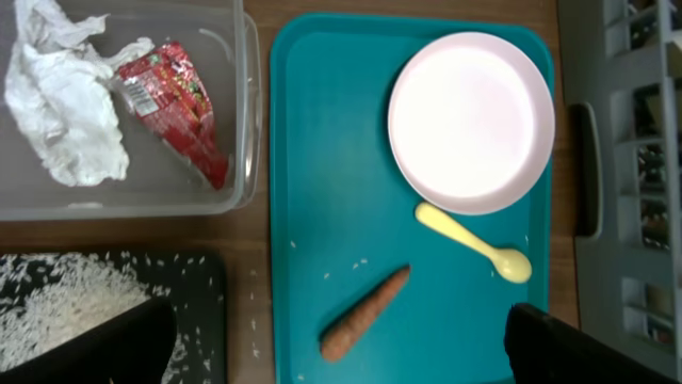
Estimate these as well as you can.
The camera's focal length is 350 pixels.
Would pulling the red wrapper to the right bring it closer to the centre of the photo? Answer: yes
If I flick the red wrapper sideways toward whichever left-or-right border of the image is farthest, does it go left or right? Answer: right
